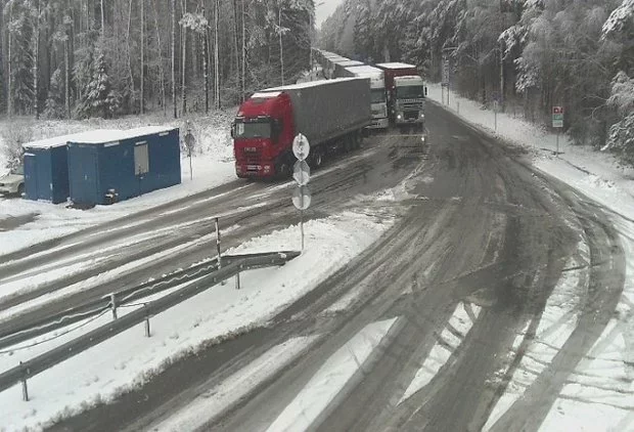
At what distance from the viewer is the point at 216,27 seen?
52.0 metres

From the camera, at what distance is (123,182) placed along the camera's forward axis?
23312 millimetres

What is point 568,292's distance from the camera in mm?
12188

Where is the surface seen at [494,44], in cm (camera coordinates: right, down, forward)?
(1483, -1432, 5516)

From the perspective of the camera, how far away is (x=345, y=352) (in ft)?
31.8

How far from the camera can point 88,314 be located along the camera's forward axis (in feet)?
33.8

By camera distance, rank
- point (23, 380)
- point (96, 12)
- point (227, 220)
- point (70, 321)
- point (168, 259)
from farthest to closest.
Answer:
1. point (96, 12)
2. point (227, 220)
3. point (168, 259)
4. point (70, 321)
5. point (23, 380)

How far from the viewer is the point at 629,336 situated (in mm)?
10086

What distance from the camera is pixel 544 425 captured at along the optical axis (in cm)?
748

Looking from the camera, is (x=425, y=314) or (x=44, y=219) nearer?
(x=425, y=314)

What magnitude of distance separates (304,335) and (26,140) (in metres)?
29.2

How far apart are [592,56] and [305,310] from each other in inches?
908

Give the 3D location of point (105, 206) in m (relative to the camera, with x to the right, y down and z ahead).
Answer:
(-7.20, -0.33, 22.50)

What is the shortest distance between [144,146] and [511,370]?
18.4m

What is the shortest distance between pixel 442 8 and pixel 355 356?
248 ft

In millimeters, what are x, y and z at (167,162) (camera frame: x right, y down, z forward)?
(-5815, -2084, 25609)

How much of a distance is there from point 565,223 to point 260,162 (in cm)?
1223

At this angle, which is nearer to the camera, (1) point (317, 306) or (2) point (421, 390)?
(2) point (421, 390)

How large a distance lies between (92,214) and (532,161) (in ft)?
61.3

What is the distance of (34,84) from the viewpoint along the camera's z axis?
67.5m

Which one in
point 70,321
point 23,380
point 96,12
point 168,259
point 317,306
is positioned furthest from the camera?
point 96,12

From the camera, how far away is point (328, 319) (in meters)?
11.1

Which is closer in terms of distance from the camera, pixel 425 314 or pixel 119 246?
pixel 425 314
